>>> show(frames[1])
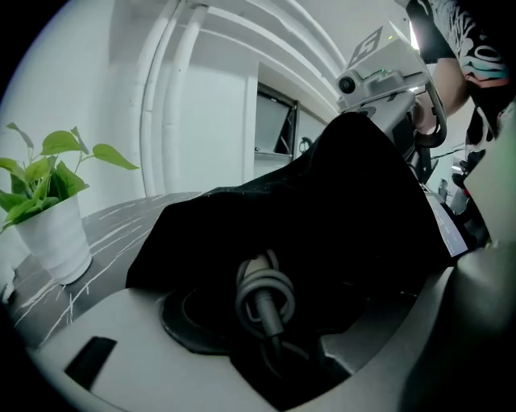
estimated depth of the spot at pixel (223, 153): 85 cm.
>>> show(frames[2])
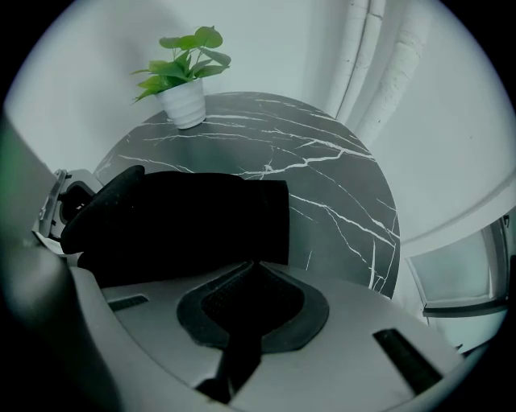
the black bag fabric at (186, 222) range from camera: 12 cm.
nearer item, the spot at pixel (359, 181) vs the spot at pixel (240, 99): The spot at pixel (359, 181).
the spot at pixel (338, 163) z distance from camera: 17 cm.
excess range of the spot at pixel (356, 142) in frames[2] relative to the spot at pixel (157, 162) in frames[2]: 3 cm.
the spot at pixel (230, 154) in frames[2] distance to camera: 18 cm.
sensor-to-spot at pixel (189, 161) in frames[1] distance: 71 cm.
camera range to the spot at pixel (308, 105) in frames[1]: 151 cm.
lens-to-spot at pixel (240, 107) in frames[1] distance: 80 cm.
